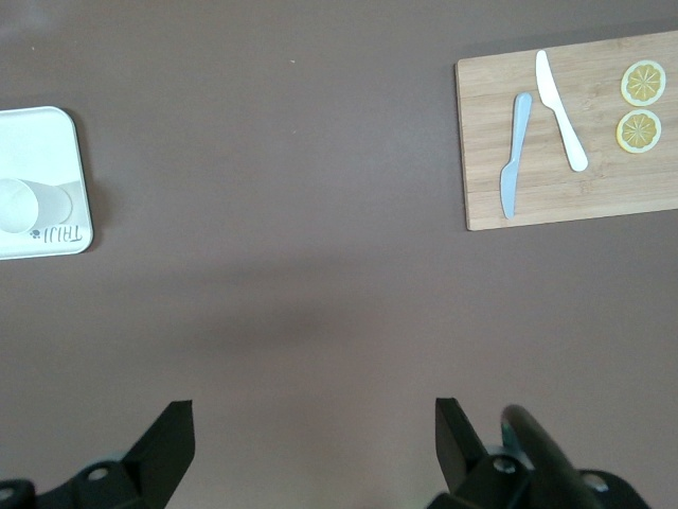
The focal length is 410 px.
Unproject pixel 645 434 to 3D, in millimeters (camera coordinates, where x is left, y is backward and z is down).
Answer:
(-485, -647, 283)

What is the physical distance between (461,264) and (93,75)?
615 millimetres

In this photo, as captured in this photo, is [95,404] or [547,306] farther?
[95,404]

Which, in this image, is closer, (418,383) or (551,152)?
(551,152)

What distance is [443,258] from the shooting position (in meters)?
0.619

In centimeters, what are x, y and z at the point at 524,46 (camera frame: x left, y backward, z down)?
(-25.9, -57.2, -29.6)

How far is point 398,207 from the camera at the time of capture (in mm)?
611

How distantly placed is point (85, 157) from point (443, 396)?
667 mm

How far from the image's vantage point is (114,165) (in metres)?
0.619

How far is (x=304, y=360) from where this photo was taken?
25.66 inches

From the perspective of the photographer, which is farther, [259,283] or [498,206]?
[259,283]

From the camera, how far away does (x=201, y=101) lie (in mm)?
600

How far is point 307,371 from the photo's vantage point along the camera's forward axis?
2.147 feet

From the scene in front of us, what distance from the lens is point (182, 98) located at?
0.600m

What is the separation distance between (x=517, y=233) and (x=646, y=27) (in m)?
0.328

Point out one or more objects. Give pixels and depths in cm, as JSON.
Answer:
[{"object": "cup", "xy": [28, 203], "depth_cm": 55.8}, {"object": "tray", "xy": [42, 137], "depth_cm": 61.1}]

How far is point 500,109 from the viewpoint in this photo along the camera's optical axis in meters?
0.574

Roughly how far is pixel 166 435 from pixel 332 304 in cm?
51.2
